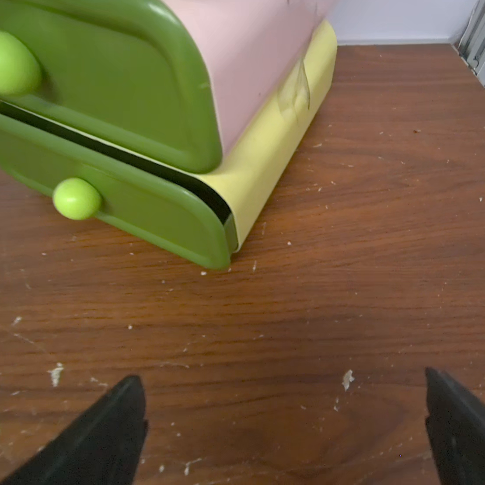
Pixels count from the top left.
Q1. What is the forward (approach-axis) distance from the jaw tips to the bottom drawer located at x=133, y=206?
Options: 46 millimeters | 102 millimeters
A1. 102 millimeters

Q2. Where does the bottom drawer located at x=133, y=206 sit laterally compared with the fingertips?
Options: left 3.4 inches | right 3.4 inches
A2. left 3.4 inches

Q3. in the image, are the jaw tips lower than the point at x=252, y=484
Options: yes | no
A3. no

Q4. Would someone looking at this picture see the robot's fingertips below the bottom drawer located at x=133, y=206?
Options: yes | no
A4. yes

